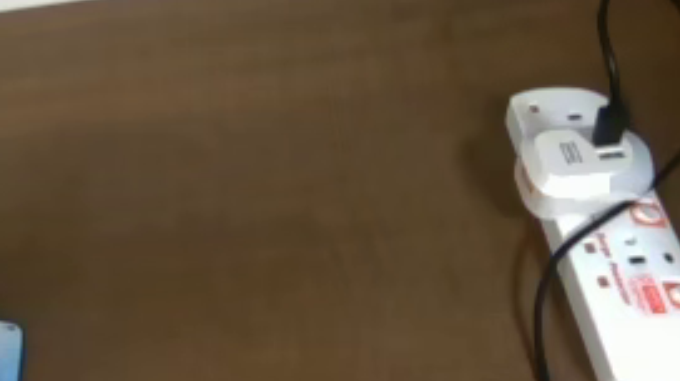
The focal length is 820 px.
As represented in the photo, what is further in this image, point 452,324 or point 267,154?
point 267,154

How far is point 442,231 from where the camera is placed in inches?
21.62

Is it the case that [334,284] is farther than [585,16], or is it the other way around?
[585,16]

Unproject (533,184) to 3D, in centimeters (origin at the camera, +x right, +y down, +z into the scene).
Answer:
(10.8, -0.5, 51.0)

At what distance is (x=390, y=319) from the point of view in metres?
0.512

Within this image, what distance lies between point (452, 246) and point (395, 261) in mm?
38

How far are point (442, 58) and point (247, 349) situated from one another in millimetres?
277

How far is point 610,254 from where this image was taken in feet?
1.678

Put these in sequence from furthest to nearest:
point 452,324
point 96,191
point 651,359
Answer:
point 96,191 → point 452,324 → point 651,359

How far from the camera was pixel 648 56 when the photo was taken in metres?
0.645

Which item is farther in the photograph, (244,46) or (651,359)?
(244,46)

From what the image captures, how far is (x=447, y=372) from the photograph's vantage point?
19.45 inches

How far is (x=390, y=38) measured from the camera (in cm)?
65.3

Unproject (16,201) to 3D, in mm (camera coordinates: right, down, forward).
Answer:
(-231, 10, 556)

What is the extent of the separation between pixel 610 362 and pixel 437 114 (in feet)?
0.686

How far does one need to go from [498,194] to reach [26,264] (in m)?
0.316

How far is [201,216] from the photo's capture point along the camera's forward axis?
55.1 centimetres

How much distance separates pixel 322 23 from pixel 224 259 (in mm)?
231

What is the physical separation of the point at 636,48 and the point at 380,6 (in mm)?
188

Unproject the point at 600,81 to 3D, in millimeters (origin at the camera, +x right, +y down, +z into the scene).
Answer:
(181, -79, 628)

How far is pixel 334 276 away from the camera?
1.732 ft

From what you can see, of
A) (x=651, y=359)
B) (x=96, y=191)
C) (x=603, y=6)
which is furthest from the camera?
(x=603, y=6)

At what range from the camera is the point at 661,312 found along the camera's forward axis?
49.1 centimetres
